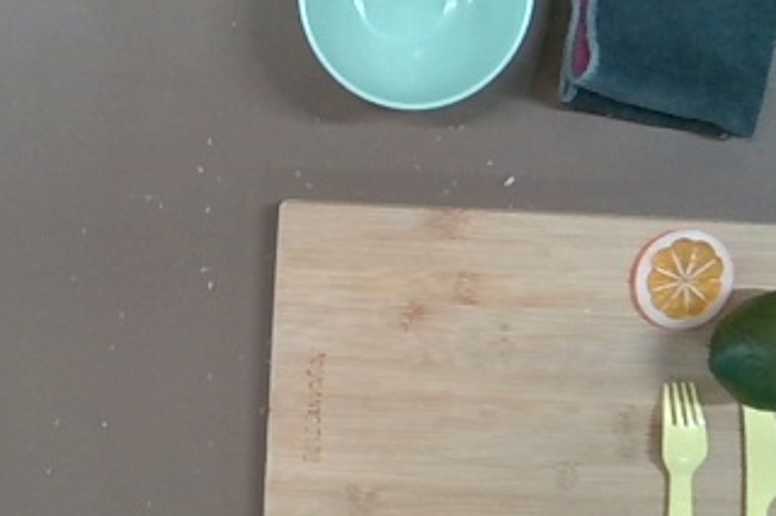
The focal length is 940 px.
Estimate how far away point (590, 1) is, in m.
0.500
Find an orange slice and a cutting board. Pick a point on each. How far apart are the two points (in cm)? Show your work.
Orange slice: pixel (682, 277), depth ~ 53.1 cm
Cutting board: pixel (461, 417), depth ~ 55.3 cm
Gap in the image plane ~ 14.7 cm
Depth gap = 55.3 - 53.1 = 2.2 cm
Distance = sqrt(gap in the image plane**2 + depth gap**2) = sqrt(14.7**2 + 2.2**2) = 14.9 cm
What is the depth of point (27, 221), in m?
0.552
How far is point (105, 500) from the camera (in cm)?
58.0
